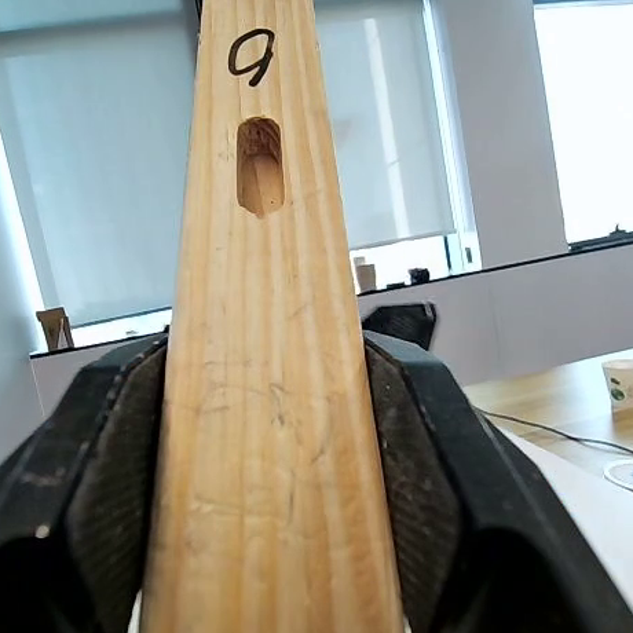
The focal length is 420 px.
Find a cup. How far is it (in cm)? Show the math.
Position in the image: (626, 374)
Endpoints: (624, 360), (630, 407)
Apparent size = √((630 − 624)² + (407 − 360)²) = 47 px
True size ≈ 9.1 cm
Depth = focal length × true size / apparent size = 420 × 9.1 / 47 = 81.3 cm
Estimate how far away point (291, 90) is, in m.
0.103
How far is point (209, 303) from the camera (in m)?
0.083
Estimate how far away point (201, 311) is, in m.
0.083
